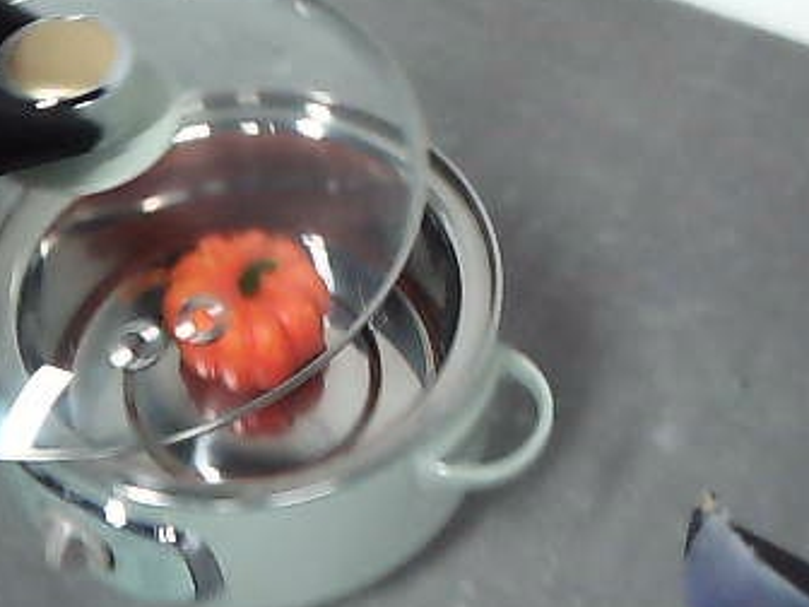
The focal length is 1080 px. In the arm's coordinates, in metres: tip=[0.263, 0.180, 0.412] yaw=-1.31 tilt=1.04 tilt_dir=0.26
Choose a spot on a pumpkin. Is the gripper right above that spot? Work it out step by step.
Pumpkin: at (244, 311)
Where the gripper would land: below the picture
Error right in the picture ≈ -0.028 m
Error up in the picture ≈ 0.256 m
Picture right, in the arm's axes = (cos(yaw), sin(yaw)) = (cos(-1.31), sin(-1.31)) = (0.258, -0.966)
Picture up, in the arm's axes = (-sin(yaw), cos(yaw)) = (0.966, 0.258)
Move = error right × picture right + error up × picture up = -0.028 × (0.258, -0.966) + 0.256 × (0.966, 0.258) = (0.240, 0.093) m
New position = tip + move = (0.263, 0.180) + (0.240, 0.093) = (0.503, 0.273) m
Length of the move = √(0.240² + 0.093²) = 0.257 m
Lined up (within 0.02 m)? 0.257 ≥ 0.02, so no
